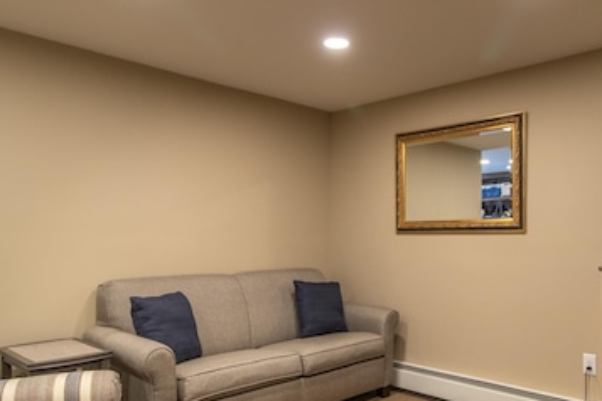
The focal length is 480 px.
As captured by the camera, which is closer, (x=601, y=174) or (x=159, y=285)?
(x=601, y=174)

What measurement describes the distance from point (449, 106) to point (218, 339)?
232cm

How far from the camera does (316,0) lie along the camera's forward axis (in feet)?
7.81

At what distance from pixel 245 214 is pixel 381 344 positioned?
1475 mm

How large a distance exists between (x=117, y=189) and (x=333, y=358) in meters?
1.76

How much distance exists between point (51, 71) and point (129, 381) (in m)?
1.84

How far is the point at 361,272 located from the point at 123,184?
1.94 m

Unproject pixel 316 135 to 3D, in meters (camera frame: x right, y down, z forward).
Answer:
(0.17, -0.58, 4.44)

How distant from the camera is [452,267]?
339cm

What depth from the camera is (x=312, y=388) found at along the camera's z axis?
2.99 meters

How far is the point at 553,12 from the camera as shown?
227 centimetres

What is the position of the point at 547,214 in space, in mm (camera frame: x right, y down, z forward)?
(1577, 86, 2836)

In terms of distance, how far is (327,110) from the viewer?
4471mm

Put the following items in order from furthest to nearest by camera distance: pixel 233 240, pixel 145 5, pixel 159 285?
pixel 233 240, pixel 159 285, pixel 145 5

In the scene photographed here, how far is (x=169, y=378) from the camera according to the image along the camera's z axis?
2.49 meters

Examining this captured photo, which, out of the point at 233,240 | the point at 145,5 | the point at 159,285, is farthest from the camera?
the point at 233,240

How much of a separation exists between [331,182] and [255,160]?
0.81 metres

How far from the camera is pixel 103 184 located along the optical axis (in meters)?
3.29

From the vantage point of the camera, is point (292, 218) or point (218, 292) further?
point (292, 218)

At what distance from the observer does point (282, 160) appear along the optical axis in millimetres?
4181

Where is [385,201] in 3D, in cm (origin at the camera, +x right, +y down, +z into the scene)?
(72, 1, 395)

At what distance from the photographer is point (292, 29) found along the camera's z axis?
272 cm

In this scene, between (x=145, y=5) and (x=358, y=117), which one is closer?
(x=145, y=5)
